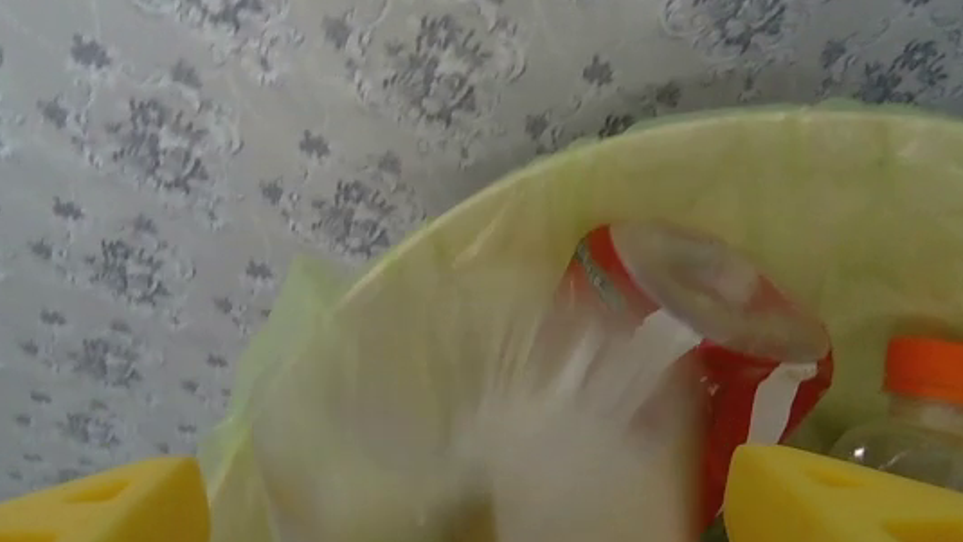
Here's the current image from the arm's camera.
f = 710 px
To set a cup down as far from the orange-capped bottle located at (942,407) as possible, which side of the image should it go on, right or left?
left

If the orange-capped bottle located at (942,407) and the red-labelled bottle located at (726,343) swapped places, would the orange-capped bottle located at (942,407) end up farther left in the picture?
yes

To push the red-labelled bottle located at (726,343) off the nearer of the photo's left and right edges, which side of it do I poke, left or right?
left

